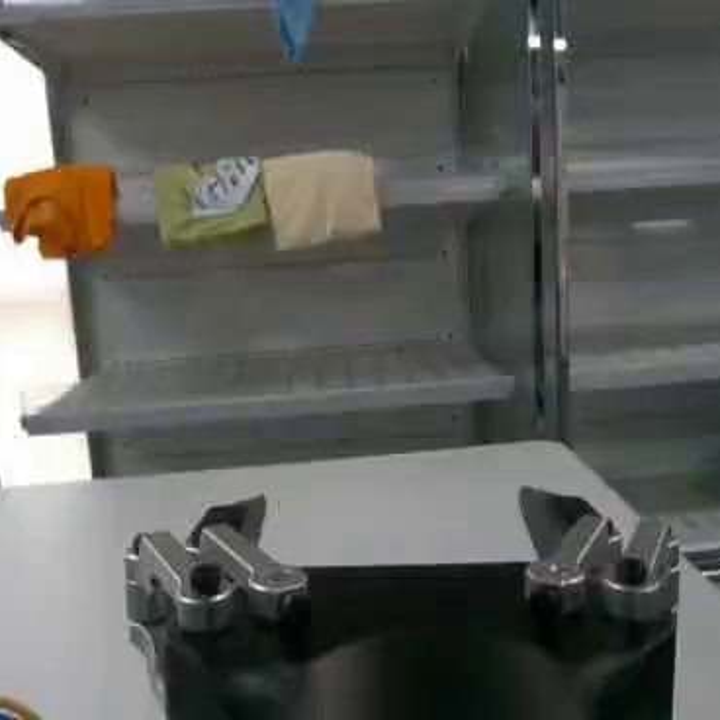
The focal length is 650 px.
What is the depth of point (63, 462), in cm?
177.1
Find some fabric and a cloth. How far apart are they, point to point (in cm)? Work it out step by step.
Fabric: pixel (210, 196), depth ≈ 111.2 cm
Cloth: pixel (319, 182), depth ≈ 112.2 cm
Offset across the image ≈ 18.9 cm
Depth offset = 112.2 − 111.2 = 1.0 cm
Distance = √(offset across the image² + depth offset²) = √(18.9² + 1.0²) = 18.9 cm
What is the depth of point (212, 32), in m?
1.22
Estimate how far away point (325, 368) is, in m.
1.36
